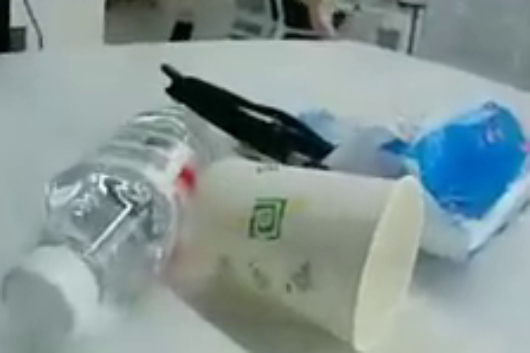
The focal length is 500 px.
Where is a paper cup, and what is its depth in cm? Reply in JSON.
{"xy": [322, 242], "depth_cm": 17.5}
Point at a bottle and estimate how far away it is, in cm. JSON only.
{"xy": [112, 223], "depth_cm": 20.0}
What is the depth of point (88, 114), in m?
0.463
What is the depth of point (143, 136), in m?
0.254
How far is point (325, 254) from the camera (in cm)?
17.3
